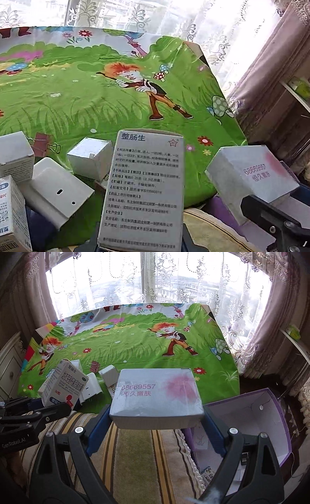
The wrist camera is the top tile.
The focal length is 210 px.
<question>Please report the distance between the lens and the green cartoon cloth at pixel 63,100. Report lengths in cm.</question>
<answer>Maybe 36.0 centimetres.</answer>
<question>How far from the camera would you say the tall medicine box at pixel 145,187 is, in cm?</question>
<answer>Maybe 9.6 centimetres.</answer>
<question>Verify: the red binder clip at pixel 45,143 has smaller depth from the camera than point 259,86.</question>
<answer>yep</answer>
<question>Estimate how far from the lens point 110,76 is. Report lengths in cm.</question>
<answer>I'd estimate 49.2 centimetres.</answer>
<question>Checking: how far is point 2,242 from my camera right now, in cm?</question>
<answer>It's roughly 10.2 centimetres from the lens.</answer>
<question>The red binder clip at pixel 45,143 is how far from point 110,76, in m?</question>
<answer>Around 0.288 metres, point to point.</answer>
